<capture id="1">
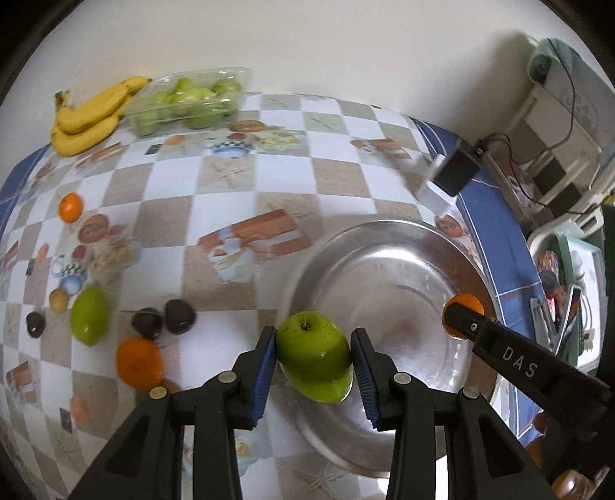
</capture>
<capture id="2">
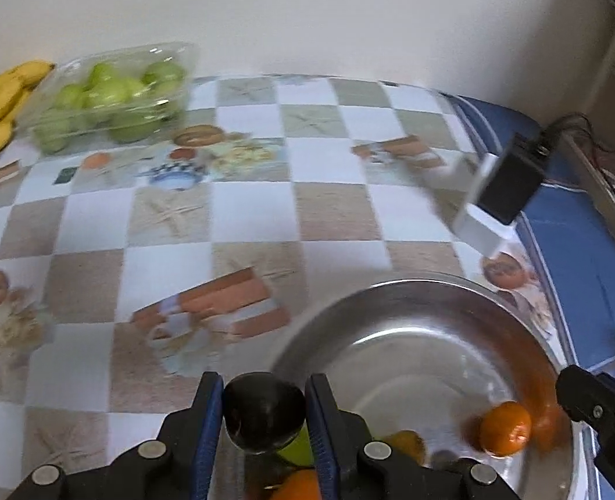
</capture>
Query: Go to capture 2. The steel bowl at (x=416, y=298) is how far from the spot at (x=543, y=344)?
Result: 4.2 inches
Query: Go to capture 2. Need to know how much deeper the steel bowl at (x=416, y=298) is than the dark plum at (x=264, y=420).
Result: 5.1 inches
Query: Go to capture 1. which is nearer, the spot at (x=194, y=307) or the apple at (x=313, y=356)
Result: the apple at (x=313, y=356)
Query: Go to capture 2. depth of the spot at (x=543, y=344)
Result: 8.3 inches
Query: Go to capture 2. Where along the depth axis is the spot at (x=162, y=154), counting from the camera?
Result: 12.1 inches
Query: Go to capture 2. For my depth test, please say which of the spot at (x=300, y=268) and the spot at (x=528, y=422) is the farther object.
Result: the spot at (x=300, y=268)
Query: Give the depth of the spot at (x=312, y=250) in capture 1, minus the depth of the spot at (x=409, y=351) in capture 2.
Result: -1.8 inches
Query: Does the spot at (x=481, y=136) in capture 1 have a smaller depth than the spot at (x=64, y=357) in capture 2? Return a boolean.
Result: false
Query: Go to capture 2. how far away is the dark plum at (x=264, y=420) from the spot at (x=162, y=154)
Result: 11.1 inches
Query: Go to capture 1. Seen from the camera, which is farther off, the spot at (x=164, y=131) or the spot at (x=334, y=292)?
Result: the spot at (x=164, y=131)
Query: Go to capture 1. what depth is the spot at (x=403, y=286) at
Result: 8.8 inches
